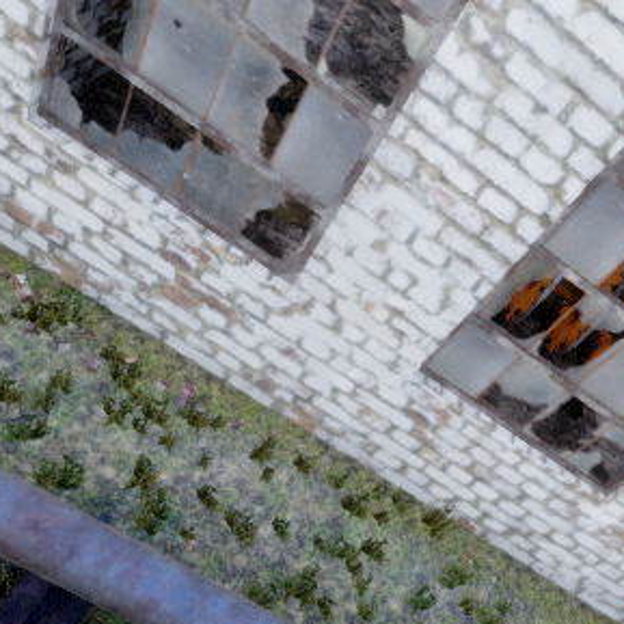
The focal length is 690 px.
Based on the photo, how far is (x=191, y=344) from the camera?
8687mm

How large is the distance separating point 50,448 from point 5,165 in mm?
2944

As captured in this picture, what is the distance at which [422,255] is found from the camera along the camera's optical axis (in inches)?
265

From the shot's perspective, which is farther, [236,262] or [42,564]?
[236,262]

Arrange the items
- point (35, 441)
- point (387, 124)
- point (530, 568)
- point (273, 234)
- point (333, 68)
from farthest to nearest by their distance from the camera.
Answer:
1. point (333, 68)
2. point (273, 234)
3. point (530, 568)
4. point (35, 441)
5. point (387, 124)

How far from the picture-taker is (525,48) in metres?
5.35

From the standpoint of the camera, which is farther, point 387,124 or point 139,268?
point 139,268

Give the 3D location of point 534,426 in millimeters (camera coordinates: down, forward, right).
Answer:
(1785, 10160, 3474)

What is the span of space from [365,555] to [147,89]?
5.39 metres

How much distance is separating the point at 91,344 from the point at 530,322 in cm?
719

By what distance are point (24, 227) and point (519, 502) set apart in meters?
6.52

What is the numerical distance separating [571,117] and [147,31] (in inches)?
298

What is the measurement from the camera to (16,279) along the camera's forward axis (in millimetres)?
8426

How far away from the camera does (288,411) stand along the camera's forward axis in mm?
8757

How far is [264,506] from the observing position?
7921 millimetres

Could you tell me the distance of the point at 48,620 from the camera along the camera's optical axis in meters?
5.88

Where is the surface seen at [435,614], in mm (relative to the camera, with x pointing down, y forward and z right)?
(3681, 7834, 1493)

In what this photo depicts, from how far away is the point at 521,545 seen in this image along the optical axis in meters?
8.64

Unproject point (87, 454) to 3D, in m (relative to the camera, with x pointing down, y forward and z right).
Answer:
(1.53, 7.54, -2.23)

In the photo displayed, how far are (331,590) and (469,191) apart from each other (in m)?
4.58

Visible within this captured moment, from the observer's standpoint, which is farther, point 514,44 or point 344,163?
point 344,163

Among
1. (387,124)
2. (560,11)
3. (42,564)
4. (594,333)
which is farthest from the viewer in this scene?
(594,333)

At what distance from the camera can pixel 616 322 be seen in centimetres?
1061
